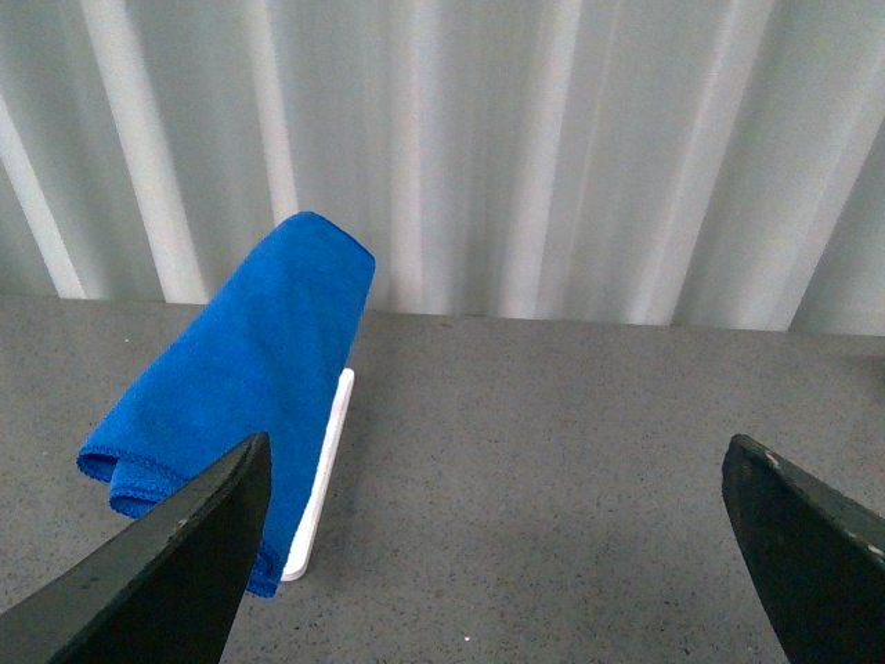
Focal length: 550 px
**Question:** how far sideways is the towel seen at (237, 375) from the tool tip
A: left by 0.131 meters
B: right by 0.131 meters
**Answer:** A

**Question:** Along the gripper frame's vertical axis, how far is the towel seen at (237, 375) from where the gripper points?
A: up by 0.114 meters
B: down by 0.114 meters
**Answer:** B

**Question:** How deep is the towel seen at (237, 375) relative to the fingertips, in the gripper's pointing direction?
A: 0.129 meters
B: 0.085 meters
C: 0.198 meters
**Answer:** C

